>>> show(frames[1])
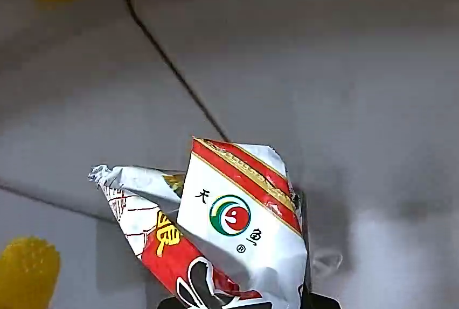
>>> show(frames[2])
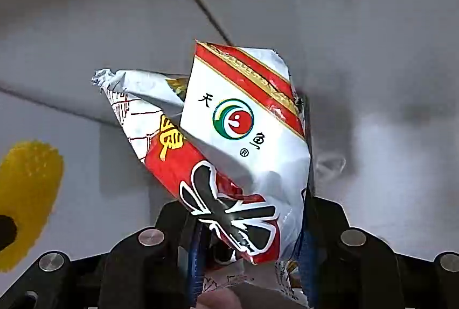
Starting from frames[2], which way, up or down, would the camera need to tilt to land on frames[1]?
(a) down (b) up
b
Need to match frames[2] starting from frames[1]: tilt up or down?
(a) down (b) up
a
